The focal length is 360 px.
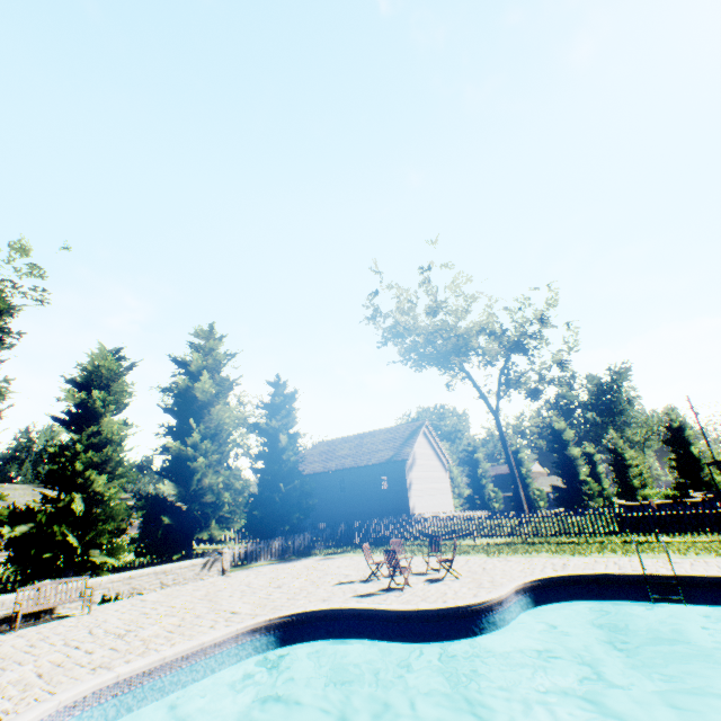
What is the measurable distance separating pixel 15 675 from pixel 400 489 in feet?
96.4

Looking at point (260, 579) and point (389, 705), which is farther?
point (260, 579)

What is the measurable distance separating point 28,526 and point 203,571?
6.66 m

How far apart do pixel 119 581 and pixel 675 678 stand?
17.2 metres

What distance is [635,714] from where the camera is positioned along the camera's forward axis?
8242 mm

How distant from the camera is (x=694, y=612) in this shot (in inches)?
367

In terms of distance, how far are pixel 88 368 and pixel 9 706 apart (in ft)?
44.6

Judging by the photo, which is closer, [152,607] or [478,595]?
[478,595]

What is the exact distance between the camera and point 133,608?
1136 centimetres

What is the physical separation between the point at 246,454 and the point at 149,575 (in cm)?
3133

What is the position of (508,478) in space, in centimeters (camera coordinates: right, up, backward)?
(2941, -2337, -7156)

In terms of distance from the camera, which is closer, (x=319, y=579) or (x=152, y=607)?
(x=152, y=607)

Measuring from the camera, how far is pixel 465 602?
8.83 m

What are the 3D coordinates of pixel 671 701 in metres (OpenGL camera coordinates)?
(7.45, -8.15, -8.62)

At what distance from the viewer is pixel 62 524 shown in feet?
47.2

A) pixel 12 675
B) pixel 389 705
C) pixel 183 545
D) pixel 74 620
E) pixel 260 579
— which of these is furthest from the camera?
pixel 183 545

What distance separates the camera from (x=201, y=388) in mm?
19969

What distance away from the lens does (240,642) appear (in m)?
8.47

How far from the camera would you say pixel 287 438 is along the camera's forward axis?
25.5 m

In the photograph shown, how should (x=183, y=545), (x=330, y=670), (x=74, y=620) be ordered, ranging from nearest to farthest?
(x=330, y=670) → (x=74, y=620) → (x=183, y=545)

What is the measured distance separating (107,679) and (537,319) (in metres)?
35.1

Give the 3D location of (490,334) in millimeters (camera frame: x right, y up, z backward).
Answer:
(11832, 2407, -32781)

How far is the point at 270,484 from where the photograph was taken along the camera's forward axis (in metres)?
25.7
